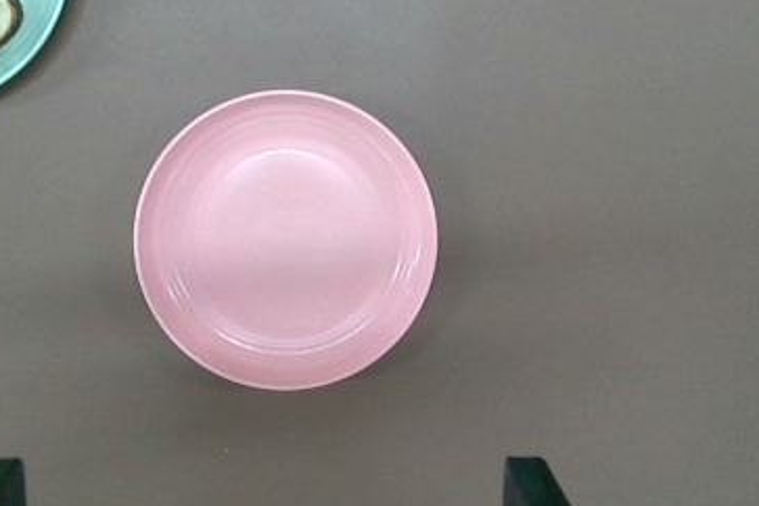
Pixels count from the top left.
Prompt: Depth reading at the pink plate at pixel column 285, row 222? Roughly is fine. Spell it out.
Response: Five hundred forty-nine millimetres

